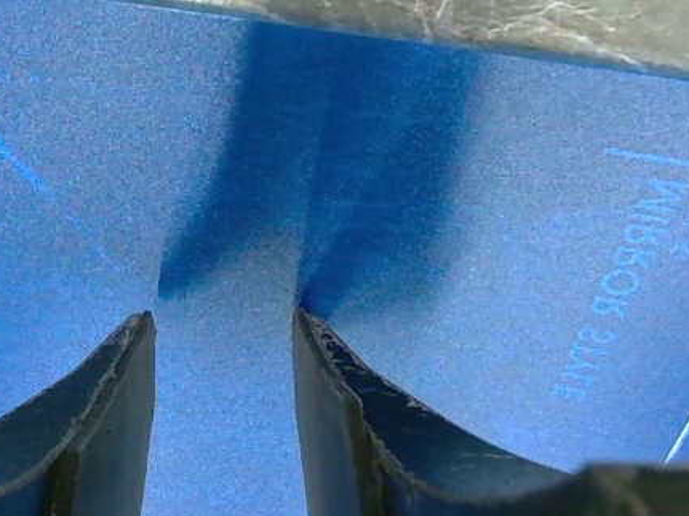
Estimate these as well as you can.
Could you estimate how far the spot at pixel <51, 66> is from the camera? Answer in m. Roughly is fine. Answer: about 0.12 m
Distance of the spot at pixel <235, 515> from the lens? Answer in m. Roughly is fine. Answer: about 0.19 m
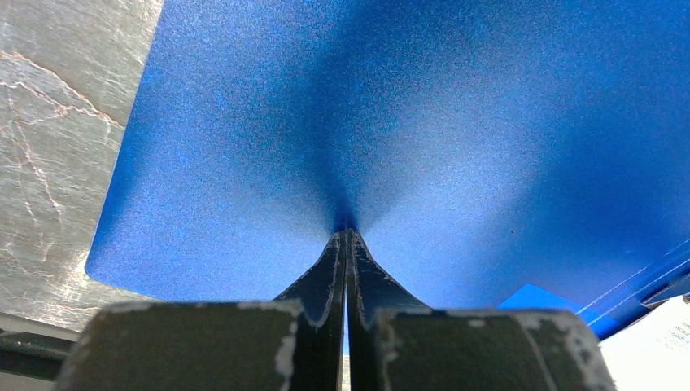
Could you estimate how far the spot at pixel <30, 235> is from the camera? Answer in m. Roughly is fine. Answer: about 0.14 m
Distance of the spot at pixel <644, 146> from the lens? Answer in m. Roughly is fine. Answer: about 0.14 m
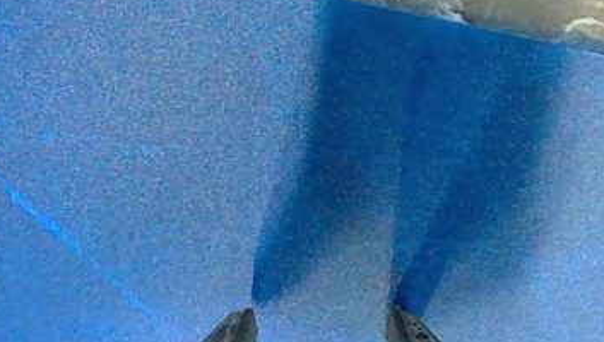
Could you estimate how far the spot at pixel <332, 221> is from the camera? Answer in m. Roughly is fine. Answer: about 0.14 m
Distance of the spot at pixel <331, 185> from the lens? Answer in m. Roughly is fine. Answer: about 0.14 m
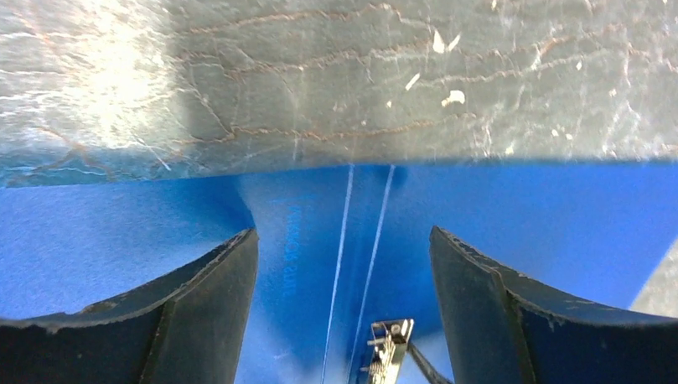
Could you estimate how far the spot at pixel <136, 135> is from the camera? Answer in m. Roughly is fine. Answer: about 0.13 m
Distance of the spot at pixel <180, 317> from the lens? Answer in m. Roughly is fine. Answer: about 0.08 m
